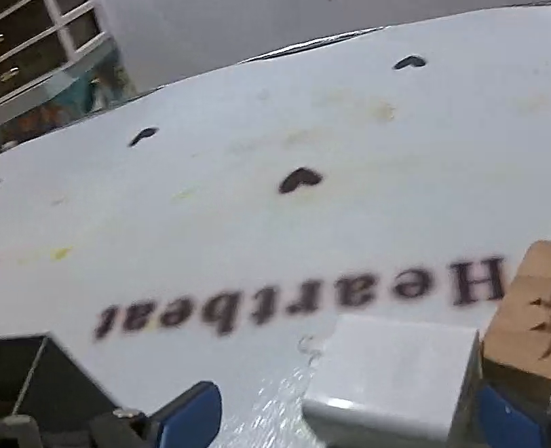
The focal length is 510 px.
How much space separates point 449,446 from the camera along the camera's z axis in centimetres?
13.1

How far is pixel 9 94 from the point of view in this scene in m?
1.048

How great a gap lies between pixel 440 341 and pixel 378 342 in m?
0.021

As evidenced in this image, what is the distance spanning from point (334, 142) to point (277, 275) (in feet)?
0.400

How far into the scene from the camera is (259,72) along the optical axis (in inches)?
19.41

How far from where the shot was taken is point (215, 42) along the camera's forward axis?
1159mm

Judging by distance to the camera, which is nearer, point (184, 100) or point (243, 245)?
point (243, 245)

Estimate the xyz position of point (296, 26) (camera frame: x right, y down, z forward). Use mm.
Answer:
(37, -452, 1095)

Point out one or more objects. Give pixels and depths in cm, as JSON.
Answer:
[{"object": "carved wooden coaster", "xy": [547, 295], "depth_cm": 15.9}, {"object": "white heart-printed table", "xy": [547, 146], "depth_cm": 25.5}, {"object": "white rectangular charger block", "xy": [391, 394], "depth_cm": 14.6}]

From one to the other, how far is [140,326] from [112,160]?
24.0 centimetres

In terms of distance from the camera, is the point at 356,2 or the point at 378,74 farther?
the point at 356,2

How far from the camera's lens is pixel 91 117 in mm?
599

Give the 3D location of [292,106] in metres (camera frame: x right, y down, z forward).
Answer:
(0.012, -0.095, 0.401)

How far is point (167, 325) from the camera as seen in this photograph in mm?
251

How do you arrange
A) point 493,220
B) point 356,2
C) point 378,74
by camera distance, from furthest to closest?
point 356,2, point 378,74, point 493,220

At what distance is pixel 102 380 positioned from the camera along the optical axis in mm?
237

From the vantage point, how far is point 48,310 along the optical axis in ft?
0.994

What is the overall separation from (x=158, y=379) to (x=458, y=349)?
140mm
